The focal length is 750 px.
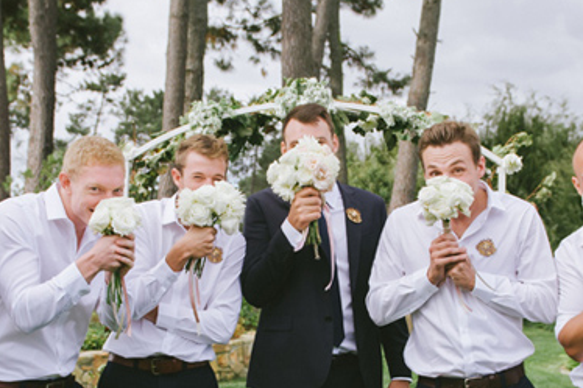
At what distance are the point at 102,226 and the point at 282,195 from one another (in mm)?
868

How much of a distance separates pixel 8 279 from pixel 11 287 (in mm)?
43

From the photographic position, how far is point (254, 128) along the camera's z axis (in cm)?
559

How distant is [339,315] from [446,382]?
0.65 metres

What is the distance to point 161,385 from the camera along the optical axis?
3633 mm

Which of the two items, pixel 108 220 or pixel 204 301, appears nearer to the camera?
pixel 108 220

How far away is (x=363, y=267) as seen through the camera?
156 inches

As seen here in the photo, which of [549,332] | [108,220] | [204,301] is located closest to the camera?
[108,220]

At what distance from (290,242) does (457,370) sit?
3.21 feet

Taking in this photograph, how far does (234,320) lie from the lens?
3.85 m

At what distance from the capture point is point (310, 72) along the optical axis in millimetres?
8363

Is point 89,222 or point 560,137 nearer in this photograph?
point 89,222

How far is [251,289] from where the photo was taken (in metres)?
3.78

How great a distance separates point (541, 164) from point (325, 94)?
14.8m

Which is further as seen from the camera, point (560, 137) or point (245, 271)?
point (560, 137)

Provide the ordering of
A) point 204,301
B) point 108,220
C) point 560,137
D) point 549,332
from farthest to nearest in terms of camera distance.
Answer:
point 560,137
point 549,332
point 204,301
point 108,220

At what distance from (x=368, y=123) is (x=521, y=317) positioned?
7.91 ft

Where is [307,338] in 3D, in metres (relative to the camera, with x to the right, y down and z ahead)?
(0.08, 0.73, 3.74)

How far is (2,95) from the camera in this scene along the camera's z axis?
19616 millimetres

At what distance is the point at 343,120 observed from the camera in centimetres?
576

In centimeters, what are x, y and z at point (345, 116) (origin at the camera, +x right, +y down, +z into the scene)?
(40, -58, 572)

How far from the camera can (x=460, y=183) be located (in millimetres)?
3248

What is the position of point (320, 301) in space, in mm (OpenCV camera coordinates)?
(147, 551, 3831)
